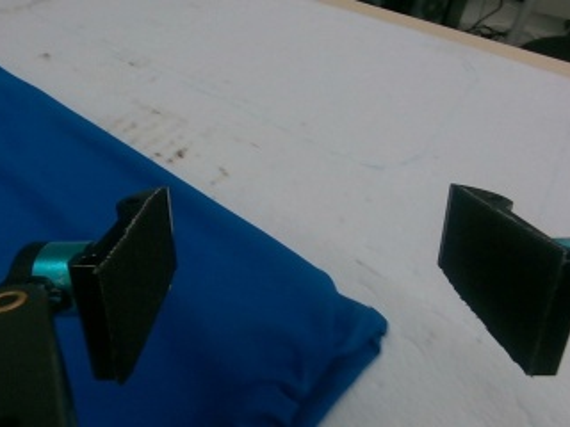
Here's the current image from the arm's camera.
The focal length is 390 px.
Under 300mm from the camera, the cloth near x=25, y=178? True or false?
true
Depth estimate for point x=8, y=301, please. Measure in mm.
It's 63mm away.
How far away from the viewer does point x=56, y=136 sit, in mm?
I'd say 240mm.
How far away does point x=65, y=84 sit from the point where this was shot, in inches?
Its depth is about 11.1in.
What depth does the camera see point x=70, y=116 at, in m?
Estimated at 0.251m.
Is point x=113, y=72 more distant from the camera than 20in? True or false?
false
